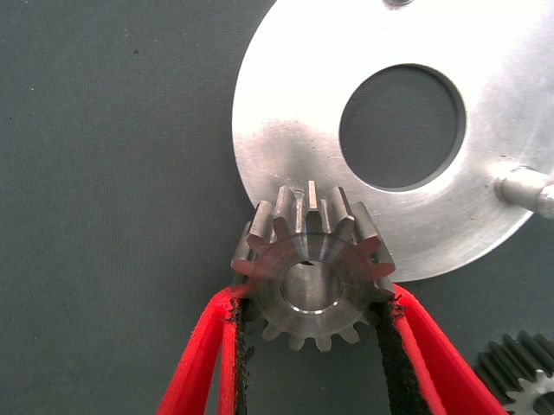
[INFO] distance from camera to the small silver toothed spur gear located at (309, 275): 8.7cm
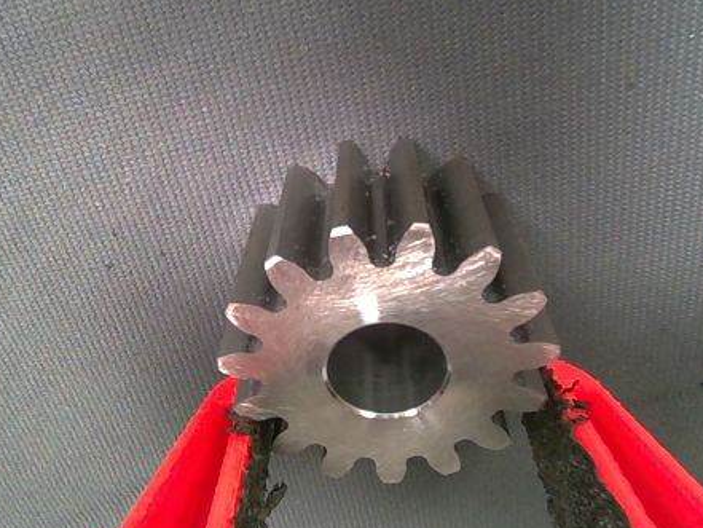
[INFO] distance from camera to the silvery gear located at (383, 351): 8.7cm
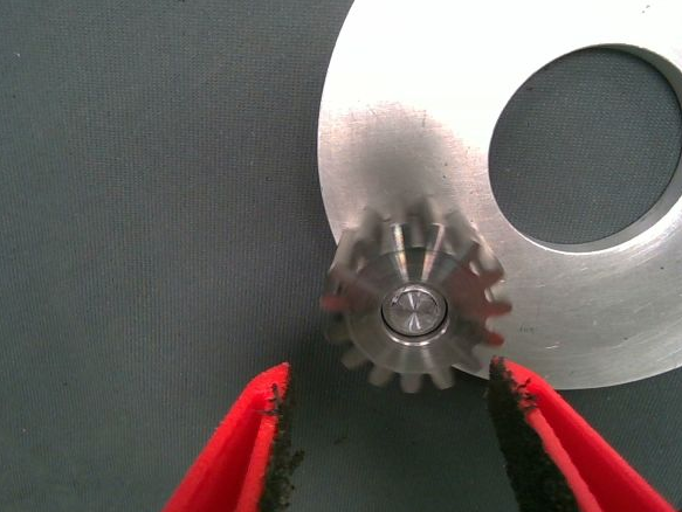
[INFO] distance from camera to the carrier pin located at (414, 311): 10.0cm
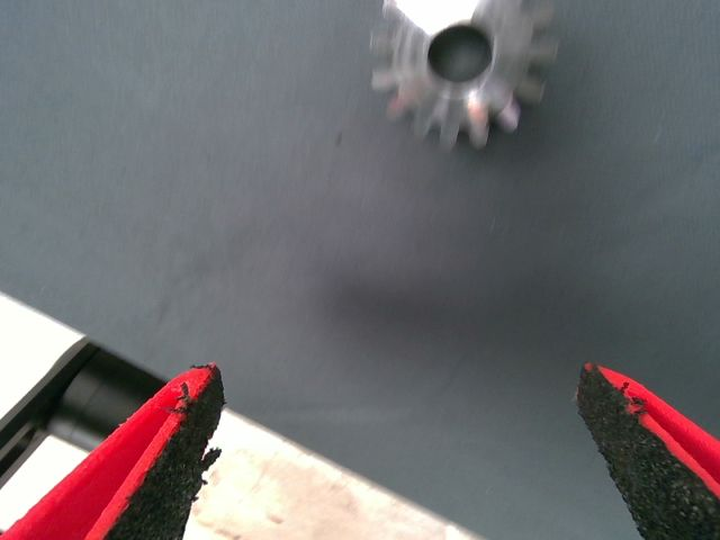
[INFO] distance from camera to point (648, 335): 15.5cm
